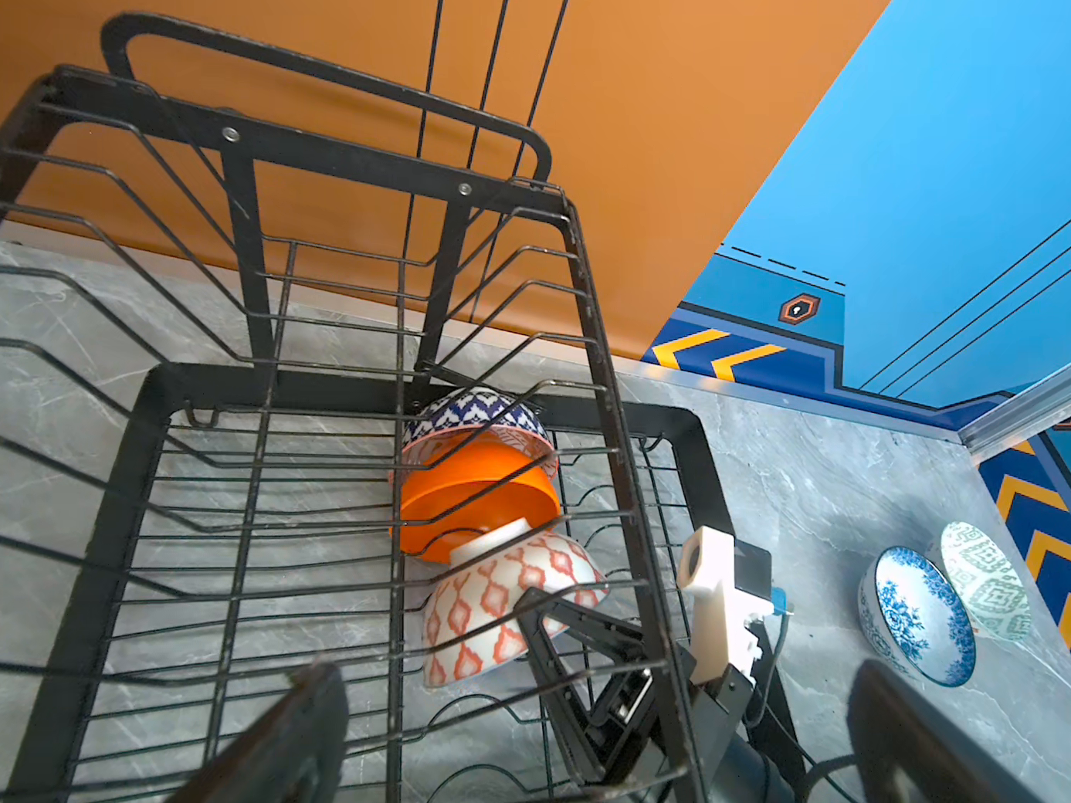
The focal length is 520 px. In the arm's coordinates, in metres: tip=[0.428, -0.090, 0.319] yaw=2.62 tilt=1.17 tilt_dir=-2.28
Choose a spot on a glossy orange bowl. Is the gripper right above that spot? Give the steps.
Glossy orange bowl: at (459, 476)
Going straight down, the gripper lands at: (394, 790)
Error right in the image ~ -0.008 m (as if seen from straight overhead; perspective puts the point's pixel right of the landing spot)
Error up in the image ~ 0.140 m
Image right, in the arm's axes = (cos(yaw), sin(yaw)) = (cos(2.62), sin(2.62)) = (-0.867, 0.498)
Image up, in the arm's axes = (-sin(yaw), cos(yaw)) = (-0.498, -0.867)
Move = error right * image right + error up * image up = -0.008 * (-0.867, 0.498) + 0.140 * (-0.498, -0.867) = (-0.063, -0.125) m
Goal = tip + move = (0.428, -0.090) + (-0.063, -0.125) = (0.365, -0.215) m
Length of the move = sqrt((-0.063)**2 + (-0.125)**2) = 0.140 m
Lined up (within 0.02 m)? 0.140 >= 0.02, so no
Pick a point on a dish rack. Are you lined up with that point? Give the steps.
Dish rack: at (144, 425)
Going straight down, the gripper lands at: (394, 790)
Error right in the image ~ -0.189 m
Error up in the image ~ 0.165 m
Image right, in the arm's axes = (cos(yaw), sin(yaw)) = (cos(2.62), sin(2.62)) = (-0.867, 0.498)
Image up, in the arm's axes = (-sin(yaw), cos(yaw)) = (-0.498, -0.867)
Move = error right * image right + error up * image up = -0.189 * (-0.867, 0.498) + 0.165 * (-0.498, -0.867) = (0.082, -0.237) m
Goal = tip + move = (0.428, -0.090) + (0.082, -0.237) = (0.510, -0.327) m
Length of the move = sqrt(0.082**2 + (-0.237)**2) = 0.251 m
Lined up (within 0.02 m)? 0.251 >= 0.02, so no
